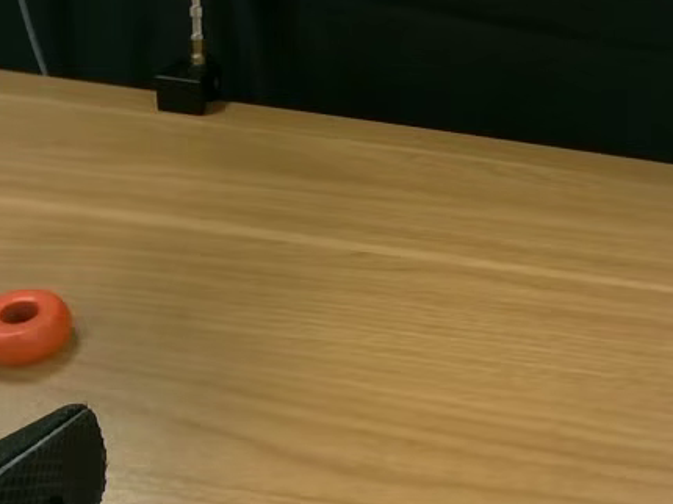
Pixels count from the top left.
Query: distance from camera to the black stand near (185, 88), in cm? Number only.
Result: 58.0
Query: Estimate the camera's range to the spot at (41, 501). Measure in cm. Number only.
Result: 8.6
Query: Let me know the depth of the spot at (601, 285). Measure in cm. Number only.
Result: 40.3
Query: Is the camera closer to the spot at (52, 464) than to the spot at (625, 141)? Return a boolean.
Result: True
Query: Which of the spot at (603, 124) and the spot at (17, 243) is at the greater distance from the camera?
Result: spot at (603, 124)
